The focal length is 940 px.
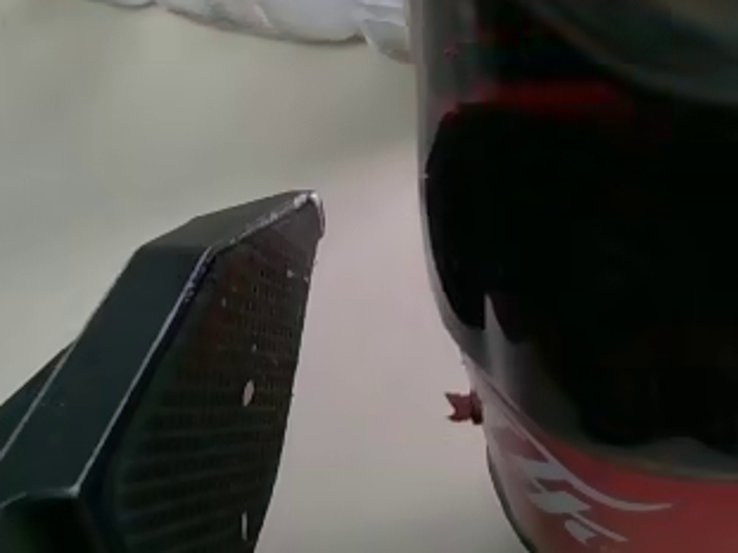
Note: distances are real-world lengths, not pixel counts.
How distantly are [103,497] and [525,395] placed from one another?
1.15 inches

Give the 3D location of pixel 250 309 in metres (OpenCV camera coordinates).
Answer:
(-0.010, 0.003, 0.082)

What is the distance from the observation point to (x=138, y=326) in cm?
7.0

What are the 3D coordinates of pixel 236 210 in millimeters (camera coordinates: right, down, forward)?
(-12, -6, 88)

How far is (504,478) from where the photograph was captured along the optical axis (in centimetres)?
8.5

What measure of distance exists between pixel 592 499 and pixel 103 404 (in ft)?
0.118

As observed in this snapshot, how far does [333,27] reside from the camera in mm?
247

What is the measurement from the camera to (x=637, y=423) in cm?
6.5

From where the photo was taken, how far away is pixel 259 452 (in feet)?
0.274

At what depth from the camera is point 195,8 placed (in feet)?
0.912

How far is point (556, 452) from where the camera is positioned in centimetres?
7.1

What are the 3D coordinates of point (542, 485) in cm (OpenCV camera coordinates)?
(1.4, 1.7, 7.6)

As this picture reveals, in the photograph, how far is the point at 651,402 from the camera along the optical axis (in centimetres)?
6.4

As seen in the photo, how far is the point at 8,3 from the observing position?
1.051 ft

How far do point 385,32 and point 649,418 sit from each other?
185 millimetres
